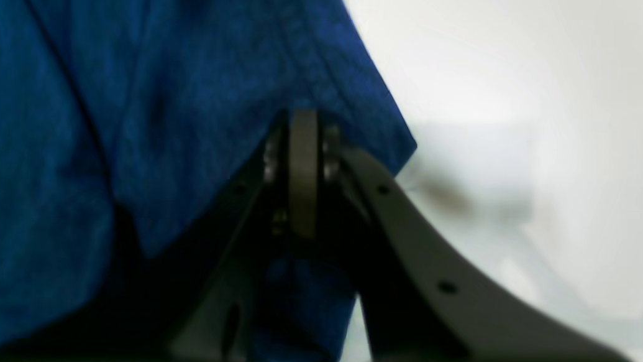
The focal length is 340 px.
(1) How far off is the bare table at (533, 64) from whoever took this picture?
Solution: 3.8in, roughly.
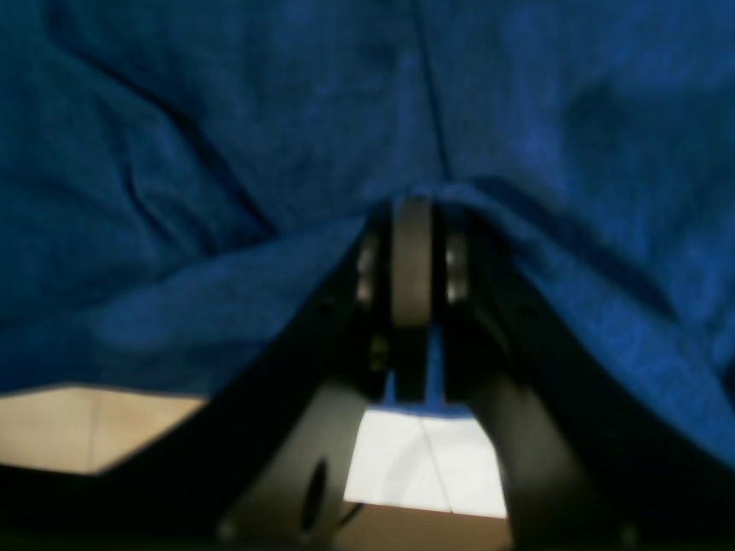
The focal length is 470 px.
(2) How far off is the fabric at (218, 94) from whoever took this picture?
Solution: 5.6in, roughly.
